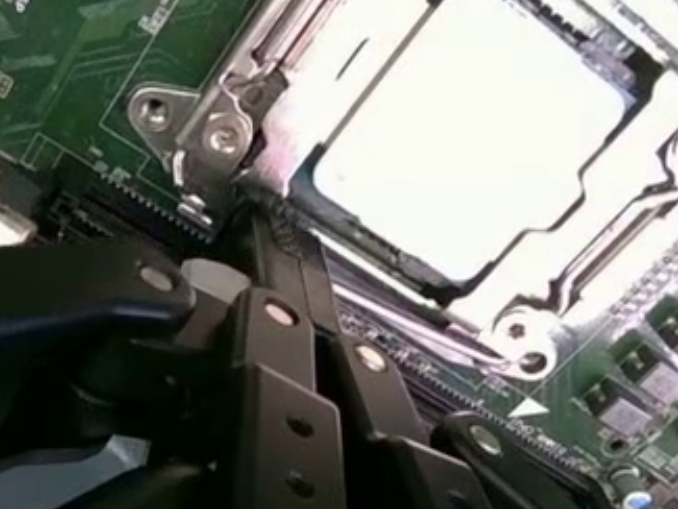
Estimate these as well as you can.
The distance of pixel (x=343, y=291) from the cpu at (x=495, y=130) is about 4 centimeters.
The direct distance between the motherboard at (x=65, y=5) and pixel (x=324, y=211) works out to 6 centimeters.
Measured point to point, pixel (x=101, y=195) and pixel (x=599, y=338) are 11 centimeters apart.
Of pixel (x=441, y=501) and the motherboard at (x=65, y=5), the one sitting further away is the motherboard at (x=65, y=5).
